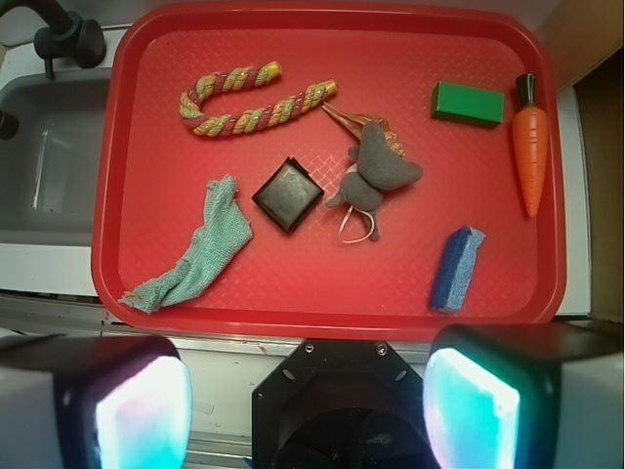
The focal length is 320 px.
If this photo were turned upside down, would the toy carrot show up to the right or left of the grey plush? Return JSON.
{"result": "left"}
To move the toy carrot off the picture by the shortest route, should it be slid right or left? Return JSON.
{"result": "right"}
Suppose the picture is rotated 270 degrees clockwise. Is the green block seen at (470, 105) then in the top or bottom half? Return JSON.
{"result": "top"}
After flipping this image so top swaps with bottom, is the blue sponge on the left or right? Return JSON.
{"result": "right"}
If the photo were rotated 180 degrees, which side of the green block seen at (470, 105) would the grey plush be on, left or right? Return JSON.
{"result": "right"}
